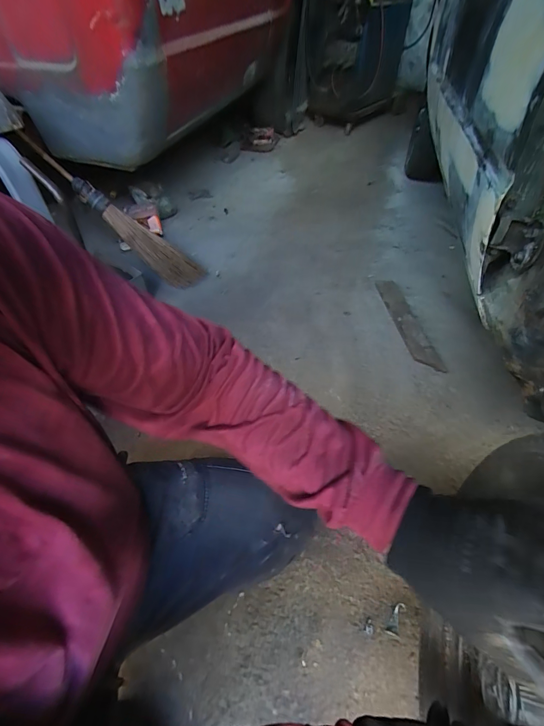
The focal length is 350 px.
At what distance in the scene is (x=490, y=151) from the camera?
584 mm

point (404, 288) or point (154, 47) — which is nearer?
point (154, 47)

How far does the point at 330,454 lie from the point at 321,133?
2487mm

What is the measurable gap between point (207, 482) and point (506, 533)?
39.8 cm

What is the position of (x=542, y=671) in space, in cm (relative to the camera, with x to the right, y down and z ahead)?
(18.9, 21.5, 24.3)

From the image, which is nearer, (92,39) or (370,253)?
(92,39)

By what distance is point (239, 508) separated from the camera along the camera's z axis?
53.1 centimetres

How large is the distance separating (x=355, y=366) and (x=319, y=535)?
0.538 meters

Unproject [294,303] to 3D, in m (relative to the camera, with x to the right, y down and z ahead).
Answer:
(0.084, -0.225, 1.305)

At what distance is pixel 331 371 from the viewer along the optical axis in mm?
1133

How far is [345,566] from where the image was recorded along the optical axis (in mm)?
773

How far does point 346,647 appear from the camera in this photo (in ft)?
2.257

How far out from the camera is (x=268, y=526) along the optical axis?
1.750 feet

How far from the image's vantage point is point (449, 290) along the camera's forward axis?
1.449 m

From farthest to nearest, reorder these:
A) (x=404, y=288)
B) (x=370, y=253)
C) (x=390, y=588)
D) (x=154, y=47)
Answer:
(x=370, y=253) → (x=404, y=288) → (x=154, y=47) → (x=390, y=588)

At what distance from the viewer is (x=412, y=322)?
1256 mm

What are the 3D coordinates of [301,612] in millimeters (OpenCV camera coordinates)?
(61, 516, 720)

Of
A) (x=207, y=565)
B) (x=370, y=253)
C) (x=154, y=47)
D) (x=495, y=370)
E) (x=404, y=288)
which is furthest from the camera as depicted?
(x=370, y=253)

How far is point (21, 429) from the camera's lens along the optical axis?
23.6 cm

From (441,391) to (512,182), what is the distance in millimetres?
710

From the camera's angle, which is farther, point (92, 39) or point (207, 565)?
point (92, 39)

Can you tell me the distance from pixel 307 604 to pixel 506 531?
0.616 metres

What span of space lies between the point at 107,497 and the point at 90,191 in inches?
46.57
